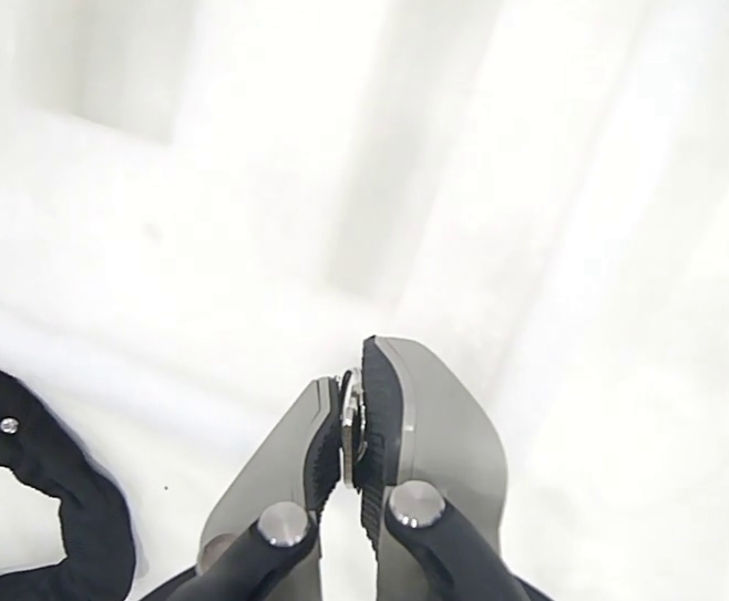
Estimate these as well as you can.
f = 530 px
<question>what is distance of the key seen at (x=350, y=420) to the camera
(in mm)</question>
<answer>114 mm.</answer>
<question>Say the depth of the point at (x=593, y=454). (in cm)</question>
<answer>That's 23.2 cm.</answer>
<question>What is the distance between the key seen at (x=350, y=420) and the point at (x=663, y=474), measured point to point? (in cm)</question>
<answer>~19.1 cm</answer>
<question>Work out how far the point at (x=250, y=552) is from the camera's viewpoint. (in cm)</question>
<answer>Around 7.6 cm.</answer>
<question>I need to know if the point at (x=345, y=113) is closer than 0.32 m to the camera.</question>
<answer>yes</answer>
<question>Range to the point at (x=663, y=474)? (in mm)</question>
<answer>Depth: 232 mm.</answer>
